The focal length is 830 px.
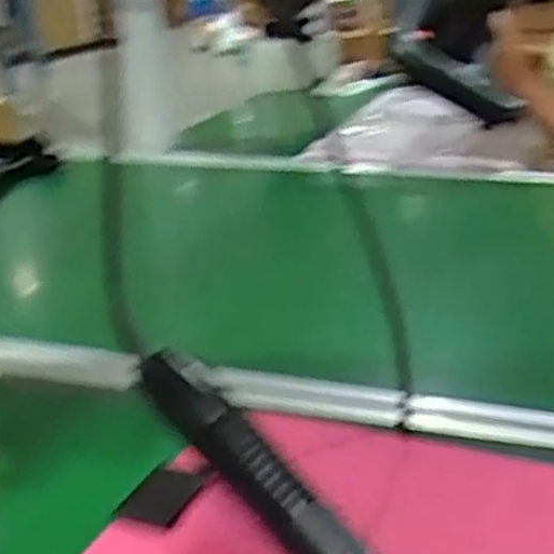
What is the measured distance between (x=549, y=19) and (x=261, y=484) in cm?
131.2

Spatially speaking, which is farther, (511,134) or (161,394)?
(511,134)

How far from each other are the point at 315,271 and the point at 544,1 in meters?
0.606

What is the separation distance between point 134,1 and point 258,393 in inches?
36.54

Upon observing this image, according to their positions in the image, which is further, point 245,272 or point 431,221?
point 245,272

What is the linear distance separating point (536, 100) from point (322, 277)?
0.477 m

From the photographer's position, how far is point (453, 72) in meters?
1.102

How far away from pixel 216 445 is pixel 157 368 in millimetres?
56

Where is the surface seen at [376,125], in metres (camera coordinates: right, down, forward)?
(0.168, -0.253, 1.405)

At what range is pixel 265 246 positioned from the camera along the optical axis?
1445mm

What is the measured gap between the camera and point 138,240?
59.72 inches

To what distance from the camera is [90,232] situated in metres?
1.498

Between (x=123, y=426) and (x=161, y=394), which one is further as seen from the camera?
(x=123, y=426)

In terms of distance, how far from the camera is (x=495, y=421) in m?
0.556

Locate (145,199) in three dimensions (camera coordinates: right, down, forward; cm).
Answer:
(-21.8, -12.8, 140.4)

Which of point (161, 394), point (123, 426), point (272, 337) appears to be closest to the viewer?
point (161, 394)

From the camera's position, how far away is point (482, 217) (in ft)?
3.851

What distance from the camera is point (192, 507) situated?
18.51 inches

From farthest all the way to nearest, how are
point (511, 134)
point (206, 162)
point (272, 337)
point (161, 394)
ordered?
point (272, 337) → point (206, 162) → point (511, 134) → point (161, 394)

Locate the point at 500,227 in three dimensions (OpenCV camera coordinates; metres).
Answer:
(0.320, -0.071, 1.178)

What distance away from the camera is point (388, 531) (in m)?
0.460

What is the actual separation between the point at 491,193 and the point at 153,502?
781mm

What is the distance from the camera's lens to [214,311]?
5.386 feet
